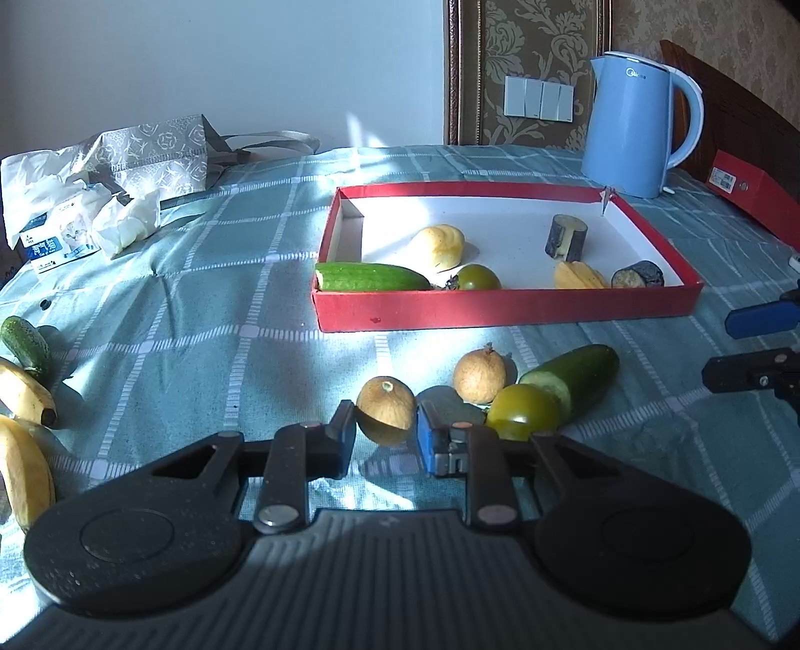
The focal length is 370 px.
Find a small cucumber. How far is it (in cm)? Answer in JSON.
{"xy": [334, 276], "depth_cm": 23.5}
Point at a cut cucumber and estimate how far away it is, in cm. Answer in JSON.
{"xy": [576, 378], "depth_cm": 17.1}
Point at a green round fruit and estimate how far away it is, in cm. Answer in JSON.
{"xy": [523, 409], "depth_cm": 15.9}
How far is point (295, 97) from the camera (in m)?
0.67
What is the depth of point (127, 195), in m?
0.43
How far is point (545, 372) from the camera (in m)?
0.18
